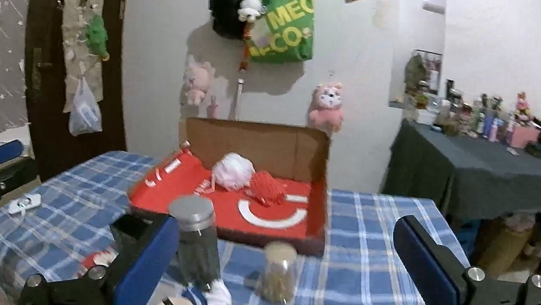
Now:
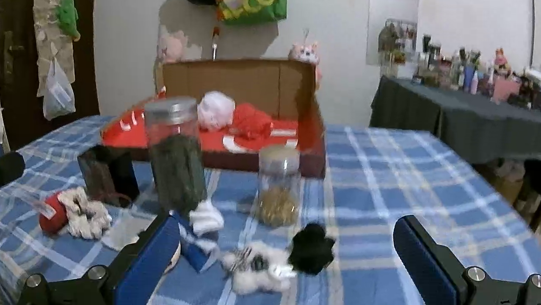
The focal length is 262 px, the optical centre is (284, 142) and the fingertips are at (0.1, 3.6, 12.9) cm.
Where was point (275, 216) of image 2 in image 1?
[274, 296]
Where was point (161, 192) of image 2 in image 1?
[182, 266]
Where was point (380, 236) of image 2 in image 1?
out of view
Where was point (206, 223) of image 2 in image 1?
[218, 303]
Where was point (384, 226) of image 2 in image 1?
out of view
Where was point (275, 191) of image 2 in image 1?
[276, 276]
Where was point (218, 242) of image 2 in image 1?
out of view
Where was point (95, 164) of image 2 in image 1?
[124, 235]
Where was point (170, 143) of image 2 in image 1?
[192, 239]
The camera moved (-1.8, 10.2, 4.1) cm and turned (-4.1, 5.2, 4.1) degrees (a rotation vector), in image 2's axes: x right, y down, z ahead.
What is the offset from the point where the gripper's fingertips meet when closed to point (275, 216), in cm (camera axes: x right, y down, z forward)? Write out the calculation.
In image 1: (274, 296)
Lens distortion: too large to triangulate
Estimated depth: about 26.4 cm
Right of the camera: about -1.0 cm
Down from the camera: about 7.7 cm
From the fingertips = (right, down, depth) - fingertips = (-1.0, 7.7, 26.4) - (0.1, 3.6, 12.9) = (-1.1, 4.1, 13.5) cm
Between the fingers? no
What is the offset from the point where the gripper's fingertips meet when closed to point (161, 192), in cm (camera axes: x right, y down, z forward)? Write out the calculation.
In image 1: (182, 266)
Lens distortion: too large to triangulate
Estimated depth: about 24.8 cm
Right of the camera: about -12.8 cm
Down from the camera: about 5.3 cm
From the fingertips = (right, down, depth) - fingertips = (-12.8, 5.3, 24.8) - (0.1, 3.6, 12.9) = (-12.9, 1.7, 11.9) cm
Between the fingers? no
